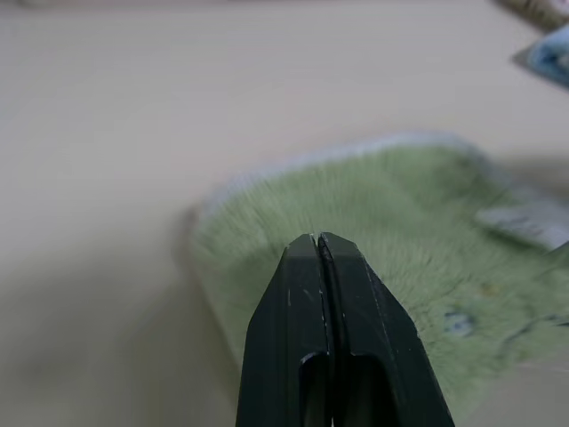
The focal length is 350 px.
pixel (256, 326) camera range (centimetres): 6.3
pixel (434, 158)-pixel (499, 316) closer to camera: pixel (499, 316)
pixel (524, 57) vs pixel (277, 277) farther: pixel (524, 57)
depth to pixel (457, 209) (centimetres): 16.3
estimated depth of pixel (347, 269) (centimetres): 7.3
